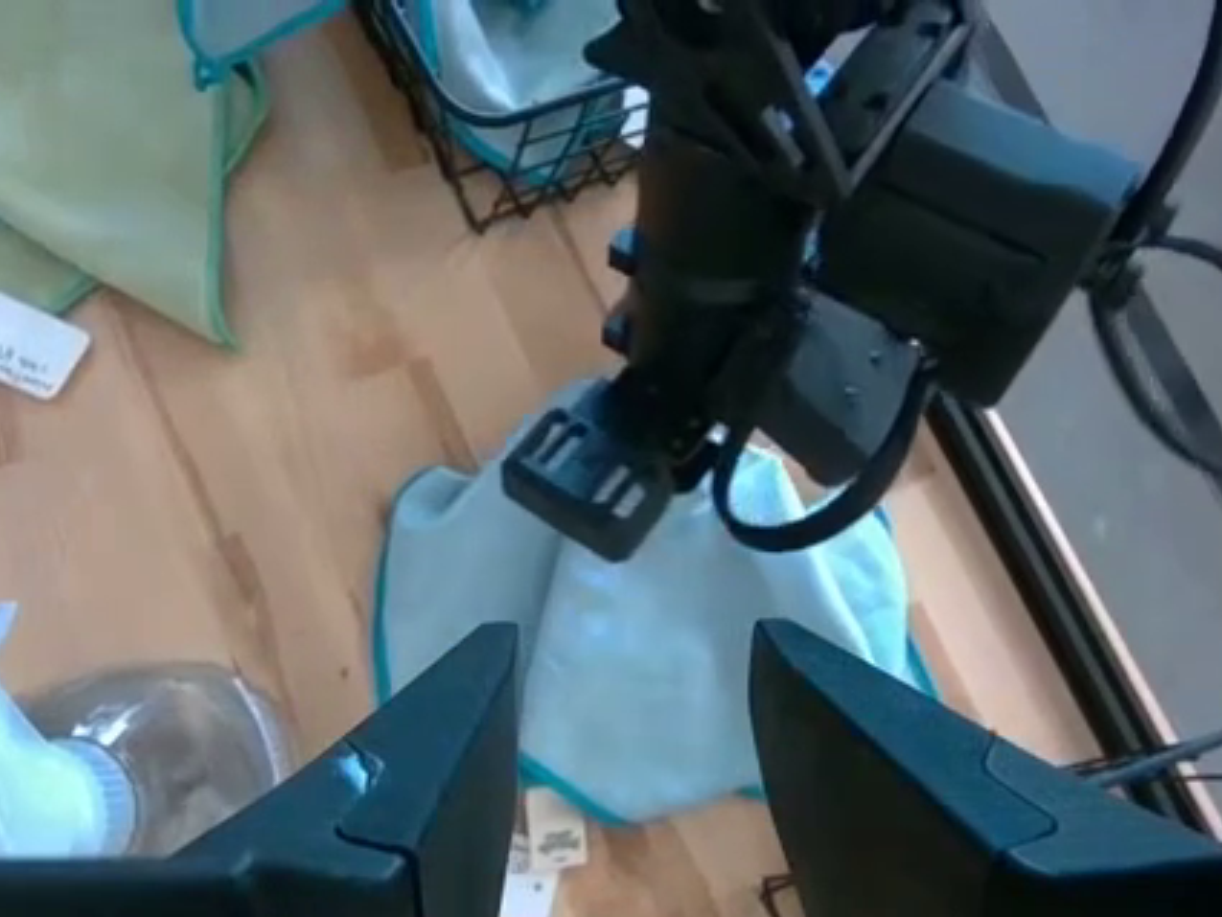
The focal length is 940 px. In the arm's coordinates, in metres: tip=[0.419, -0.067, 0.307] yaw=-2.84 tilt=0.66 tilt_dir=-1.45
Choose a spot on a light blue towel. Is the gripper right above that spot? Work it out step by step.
Light blue towel: at (645, 648)
Spot straight below the gripper: (501, 760)
Error right in the image: about 0.061 m
Error up in the image: about 0.047 m
Image right, in the arm's axes = (cos(yaw), sin(yaw)) = (cos(-2.84), sin(-2.84)) = (-0.955, -0.297)
Image up, in the arm's axes = (-sin(yaw), cos(yaw)) = (0.297, -0.955)
Move = error right * image right + error up * image up = 0.061 * (-0.955, -0.297) + 0.047 * (0.297, -0.955) = (-0.044, -0.063) m
Goal = tip + move = (0.419, -0.067) + (-0.044, -0.063) = (0.375, -0.130) m
Distance to move = sqrt((-0.044)^2 + (-0.063)^2) = 0.077 m
Lined up (within 0.02 m)? 0.077 >= 0.02, so no
